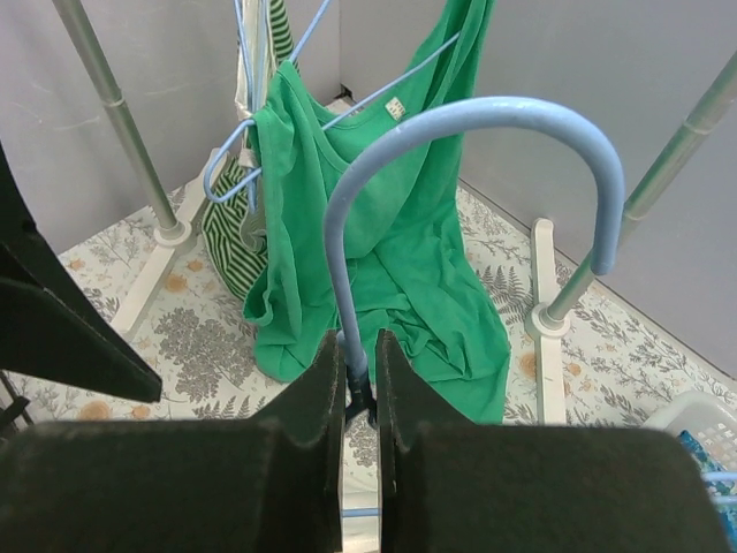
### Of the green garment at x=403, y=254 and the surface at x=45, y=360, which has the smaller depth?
surface at x=45, y=360

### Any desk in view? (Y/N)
N

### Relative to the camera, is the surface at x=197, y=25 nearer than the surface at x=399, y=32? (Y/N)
Y

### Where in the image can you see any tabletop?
Not in this picture

